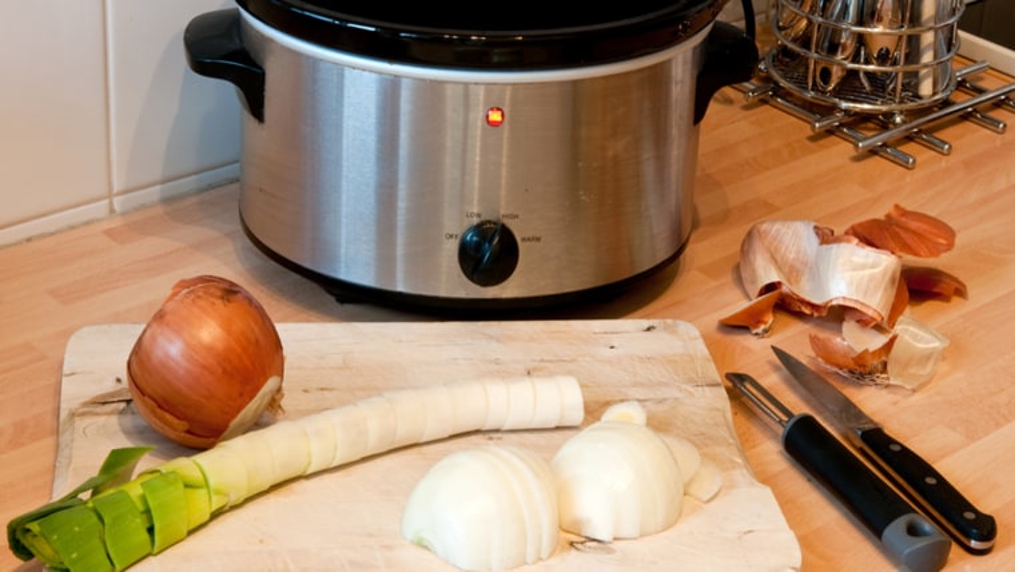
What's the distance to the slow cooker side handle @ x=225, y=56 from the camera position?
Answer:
128.7 cm
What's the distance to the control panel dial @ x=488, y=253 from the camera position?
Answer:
126.2 cm
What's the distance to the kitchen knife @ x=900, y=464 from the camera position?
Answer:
121.3 cm
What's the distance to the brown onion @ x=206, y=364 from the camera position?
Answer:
114.7 cm
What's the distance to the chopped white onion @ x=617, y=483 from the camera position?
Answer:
113.6 cm
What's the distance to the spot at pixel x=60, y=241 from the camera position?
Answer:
140.8 cm
